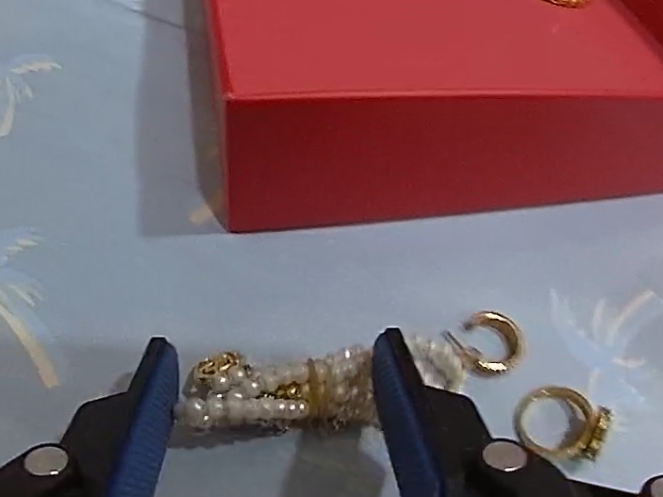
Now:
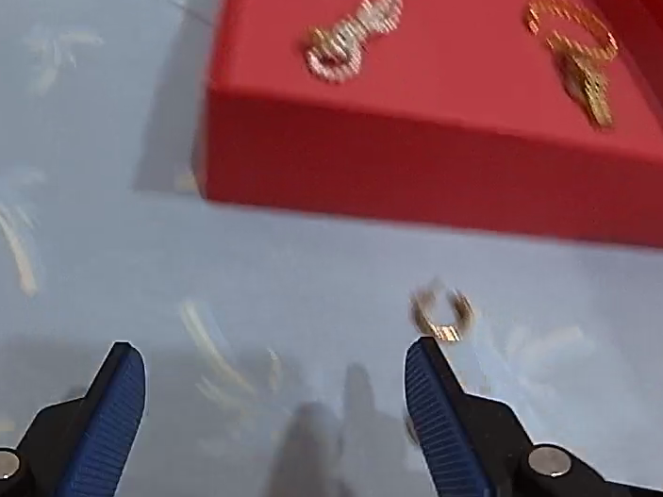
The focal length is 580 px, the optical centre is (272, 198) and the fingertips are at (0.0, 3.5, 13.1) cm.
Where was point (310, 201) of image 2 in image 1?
[347, 209]
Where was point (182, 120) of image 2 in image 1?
[177, 141]
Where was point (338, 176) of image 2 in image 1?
[377, 176]
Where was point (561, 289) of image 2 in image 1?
[617, 251]
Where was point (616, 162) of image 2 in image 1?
[632, 105]
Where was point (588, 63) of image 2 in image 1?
[575, 6]
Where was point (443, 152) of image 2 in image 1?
[470, 127]
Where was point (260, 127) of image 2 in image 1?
[288, 135]
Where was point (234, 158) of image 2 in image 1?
[257, 177]
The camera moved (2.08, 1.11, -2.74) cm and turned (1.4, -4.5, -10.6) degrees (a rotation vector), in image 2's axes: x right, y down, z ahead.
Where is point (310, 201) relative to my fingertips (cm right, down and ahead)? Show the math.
In image 1: (347, 209)
Lens distortion: small
With the camera's turn undone = (347, 209) rotated by (-1.4, 4.5, 10.6) degrees = (389, 241)
Shift in x = 389 - 310 = 79 px
Pixels from centre = 389 - 272 = 117 px
Depth = (focal length × move right - pixels from centre × move ahead) / shift = (580 × 2.08 - 117 × (-2.74)) / 79 = (1206.4 - (-320.58)) / 79 = 1526.98 / 79 = 19.3 cm
Right of the camera = (x - centre x) × depth / focal length = (310 - 272) × 19.3 / 580 = 1.3 cm
Down from the camera = (y - centre y) × depth / focal length = (201 - 198) × 19.3 / 580 = 0.1 cm
Offset = (right, down, depth) - fingertips = (1.3, 0.1, 19.3) - (0.0, 3.5, 13.1) = (1.3, -3.4, 6.2) cm
Between the fingers? no
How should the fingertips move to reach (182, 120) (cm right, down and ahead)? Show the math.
In image 1: (177, 141)
Lens distortion: small
With the camera's turn undone = (177, 141) rotated by (-1.4, 4.5, 10.6) degrees = (234, 144)
Shift in x = 234 - 182 = 52 px
Pixels from centre = 234 - 272 = -38 px
Depth = (focal length × move right - pixels from centre × move ahead) / shift = (580 × 2.08 - (-38) × (-2.74)) / 52 = (1206.4 - 104.12) / 52 = 1102.28 / 52 = 21.2 cm
Right of the camera = (x - centre x) × depth / focal length = (182 - 272) × 21.2 / 580 = -3.3 cm
Down from the camera = (y - centre y) × depth / focal length = (120 - 198) × 21.2 / 580 = -2.9 cm
Offset = (right, down, depth) - fingertips = (-3.3, -2.9, 21.2) - (0.0, 3.5, 13.1) = (-3.3, -6.4, 8.1) cm
Between the fingers? no
